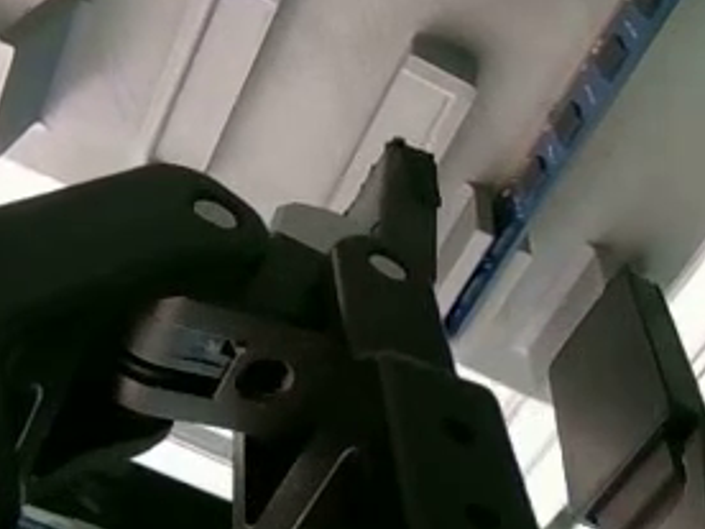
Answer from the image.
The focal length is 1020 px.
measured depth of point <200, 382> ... 11.1 centimeters
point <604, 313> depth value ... 15.5 centimeters
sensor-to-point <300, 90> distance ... 24.4 centimeters
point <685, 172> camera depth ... 24.6 centimeters
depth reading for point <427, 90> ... 23.0 centimeters
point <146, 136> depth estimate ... 24.1 centimeters
